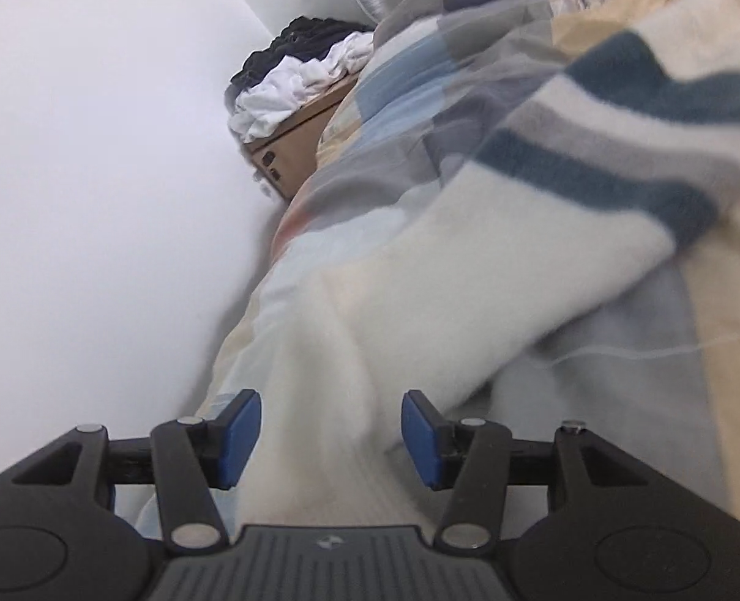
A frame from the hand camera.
> How much distance separates the camera from the spot at pixel column 538, row 285 in inches? No need to be exact. Answer in a sentence.
As far as I can tell, the spot at pixel column 538, row 285 is 9 inches from the camera.
> How far does the camera sit from the spot at pixel column 183, row 345 in inches? No need to be exact. Answer in a sentence.
The depth at the spot at pixel column 183, row 345 is 32 inches.
> If I'm looking through this camera, how far away is the spot at pixel column 421, row 196 in inches? No need to be exact. Answer in a sentence.
Relative to the camera, the spot at pixel column 421, row 196 sits at a depth of 15 inches.
> Of the spot at pixel column 605, row 244 and the spot at pixel column 223, row 58, which is a longer way from the camera? Answer in a sentence.
When the spot at pixel column 605, row 244 and the spot at pixel column 223, row 58 are compared by camera distance, the farther is the spot at pixel column 223, row 58.
> What distance separates the spot at pixel column 601, row 151 from the camera in inches? No need to be exact. Answer in a sentence.
The spot at pixel column 601, row 151 sits 10 inches from the camera.
> What's the depth of the spot at pixel column 456, row 329 in this frame in inches? No need to be exact. Answer in a sentence.
Relative to the camera, the spot at pixel column 456, row 329 sits at a depth of 9 inches.
